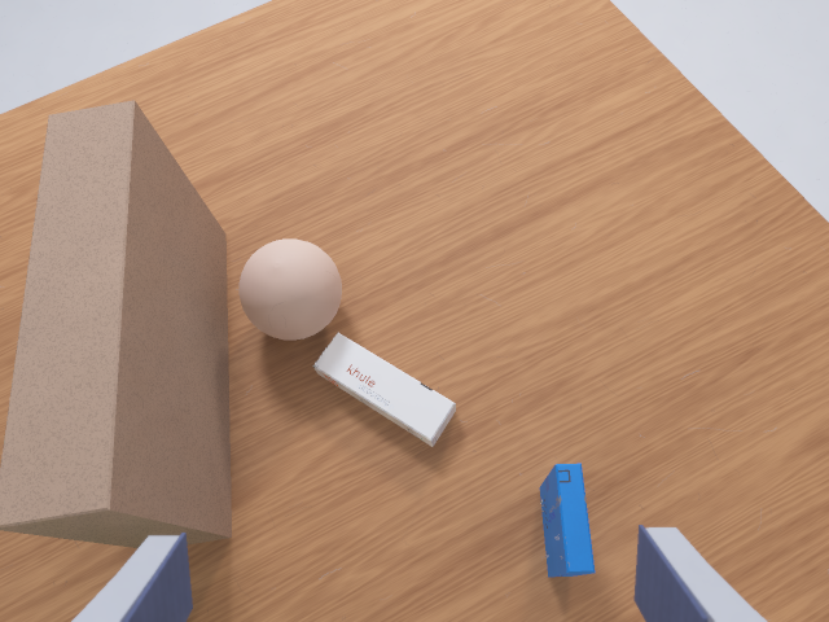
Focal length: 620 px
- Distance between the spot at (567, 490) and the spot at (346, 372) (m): 0.14 meters
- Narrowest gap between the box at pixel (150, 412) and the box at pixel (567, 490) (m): 0.16 meters
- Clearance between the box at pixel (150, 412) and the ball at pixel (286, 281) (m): 0.02 meters
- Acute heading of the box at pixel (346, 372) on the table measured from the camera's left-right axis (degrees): 33°
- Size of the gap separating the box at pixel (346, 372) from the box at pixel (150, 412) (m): 0.05 meters
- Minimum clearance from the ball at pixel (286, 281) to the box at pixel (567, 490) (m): 0.14 meters
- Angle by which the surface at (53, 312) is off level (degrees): 0°
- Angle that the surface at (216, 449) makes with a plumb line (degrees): 0°
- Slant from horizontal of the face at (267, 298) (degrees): 37°
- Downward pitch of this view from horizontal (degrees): 65°
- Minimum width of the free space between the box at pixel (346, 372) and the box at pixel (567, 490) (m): 0.06 meters
